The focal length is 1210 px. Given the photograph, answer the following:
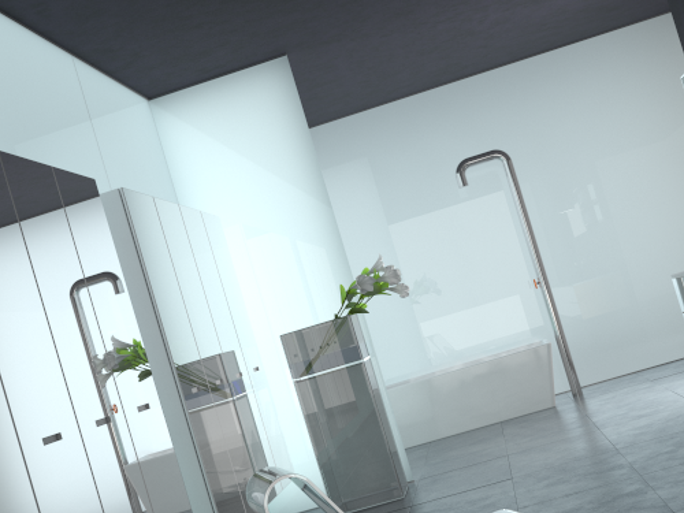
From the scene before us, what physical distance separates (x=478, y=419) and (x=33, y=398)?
8.42 meters

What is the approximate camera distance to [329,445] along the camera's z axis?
31.0 feet

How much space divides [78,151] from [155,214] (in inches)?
27.5

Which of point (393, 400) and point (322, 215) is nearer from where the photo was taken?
point (322, 215)

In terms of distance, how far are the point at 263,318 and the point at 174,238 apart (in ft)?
7.74

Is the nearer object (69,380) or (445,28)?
(69,380)

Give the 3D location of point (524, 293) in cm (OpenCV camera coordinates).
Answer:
(208, 43, 1390)

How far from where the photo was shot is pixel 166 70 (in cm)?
976

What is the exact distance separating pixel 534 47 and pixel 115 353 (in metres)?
8.58

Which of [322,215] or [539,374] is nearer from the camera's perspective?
[322,215]

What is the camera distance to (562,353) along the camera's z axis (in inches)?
516

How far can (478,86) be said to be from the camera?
14031 millimetres

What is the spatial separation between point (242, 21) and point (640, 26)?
6385 mm

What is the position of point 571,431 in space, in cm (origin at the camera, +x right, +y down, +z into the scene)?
(196, 150, 1040)

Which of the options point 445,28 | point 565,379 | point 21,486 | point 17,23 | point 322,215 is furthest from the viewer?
point 565,379

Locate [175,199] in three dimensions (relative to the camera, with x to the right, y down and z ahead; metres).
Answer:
(-1.43, -0.49, 10.40)

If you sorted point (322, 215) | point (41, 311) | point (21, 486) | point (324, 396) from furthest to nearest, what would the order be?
point (322, 215)
point (324, 396)
point (41, 311)
point (21, 486)

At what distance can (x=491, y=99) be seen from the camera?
14009 mm

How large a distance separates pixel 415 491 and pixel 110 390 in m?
4.28

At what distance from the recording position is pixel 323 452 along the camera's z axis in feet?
31.0

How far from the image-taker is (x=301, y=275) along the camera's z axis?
10.3 m

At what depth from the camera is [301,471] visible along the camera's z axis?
10262mm

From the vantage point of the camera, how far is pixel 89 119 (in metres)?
8.48
